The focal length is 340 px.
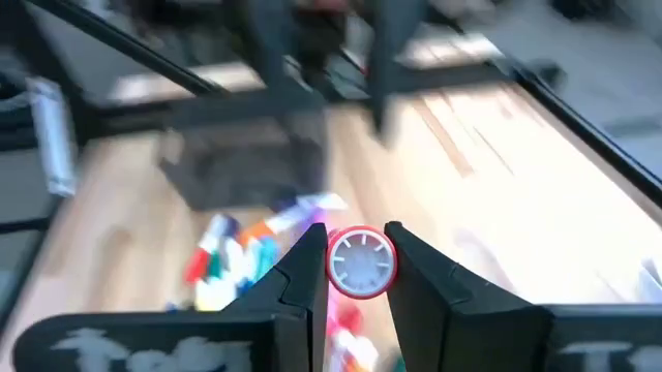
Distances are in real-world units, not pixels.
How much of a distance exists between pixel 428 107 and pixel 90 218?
51.3 centimetres

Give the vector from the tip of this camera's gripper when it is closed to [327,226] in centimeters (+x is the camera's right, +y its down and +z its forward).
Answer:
(-1.3, 3.4, 28.6)

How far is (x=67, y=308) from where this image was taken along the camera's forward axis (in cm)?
33.4

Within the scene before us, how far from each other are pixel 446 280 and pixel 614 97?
268.6 centimetres

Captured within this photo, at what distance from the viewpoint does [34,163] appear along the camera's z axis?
0.486m

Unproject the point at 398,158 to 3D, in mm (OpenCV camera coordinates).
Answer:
(98, -33, 474)

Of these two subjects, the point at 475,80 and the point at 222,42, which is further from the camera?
the point at 475,80

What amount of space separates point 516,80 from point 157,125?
0.619m

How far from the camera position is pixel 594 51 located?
2.458 meters

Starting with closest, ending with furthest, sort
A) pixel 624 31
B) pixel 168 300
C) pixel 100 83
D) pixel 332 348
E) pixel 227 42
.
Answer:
1. pixel 227 42
2. pixel 332 348
3. pixel 168 300
4. pixel 100 83
5. pixel 624 31

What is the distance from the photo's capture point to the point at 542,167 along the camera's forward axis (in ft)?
1.489

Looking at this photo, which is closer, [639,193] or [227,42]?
[227,42]

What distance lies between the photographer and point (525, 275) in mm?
346

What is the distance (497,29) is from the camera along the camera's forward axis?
9.114 ft

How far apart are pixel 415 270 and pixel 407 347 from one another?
0.073ft

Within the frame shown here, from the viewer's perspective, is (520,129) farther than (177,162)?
Yes

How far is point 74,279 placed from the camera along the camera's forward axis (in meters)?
0.356

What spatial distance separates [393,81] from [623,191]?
17.72 inches

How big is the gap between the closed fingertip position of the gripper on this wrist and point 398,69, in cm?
7.1

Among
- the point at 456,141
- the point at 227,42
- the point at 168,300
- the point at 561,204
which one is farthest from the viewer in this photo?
the point at 456,141

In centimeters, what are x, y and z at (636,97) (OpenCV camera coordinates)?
(188.4, -51.8, 203.9)

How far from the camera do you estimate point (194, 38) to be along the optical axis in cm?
17.2

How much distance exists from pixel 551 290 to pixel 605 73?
104.33 inches

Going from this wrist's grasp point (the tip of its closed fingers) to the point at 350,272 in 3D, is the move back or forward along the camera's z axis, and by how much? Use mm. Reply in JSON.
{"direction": "back", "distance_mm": 27}

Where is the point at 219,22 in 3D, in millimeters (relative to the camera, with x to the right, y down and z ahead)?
(-50, -74, 154)

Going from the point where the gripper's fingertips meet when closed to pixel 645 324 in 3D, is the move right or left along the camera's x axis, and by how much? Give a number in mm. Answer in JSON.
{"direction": "right", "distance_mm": 23}

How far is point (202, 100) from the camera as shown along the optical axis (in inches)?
17.55
